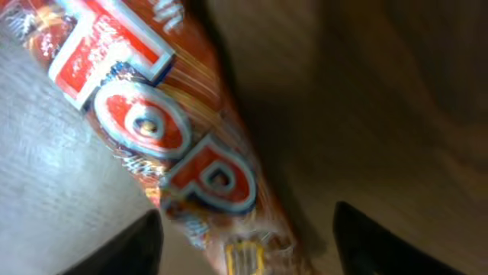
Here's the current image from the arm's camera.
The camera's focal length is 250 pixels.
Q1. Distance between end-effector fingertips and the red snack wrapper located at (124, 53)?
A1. About 7.2 centimeters straight-line.

